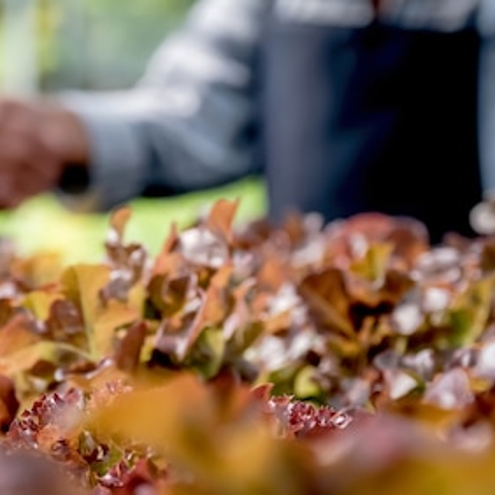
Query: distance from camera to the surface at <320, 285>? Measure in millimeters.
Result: ~1205 millimeters
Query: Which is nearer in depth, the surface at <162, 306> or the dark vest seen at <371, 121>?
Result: the surface at <162, 306>
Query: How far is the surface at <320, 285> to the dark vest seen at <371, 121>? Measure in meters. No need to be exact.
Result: ~1.04 meters
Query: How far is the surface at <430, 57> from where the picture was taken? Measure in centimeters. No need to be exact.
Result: ~217 centimeters
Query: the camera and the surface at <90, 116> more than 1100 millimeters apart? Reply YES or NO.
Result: YES
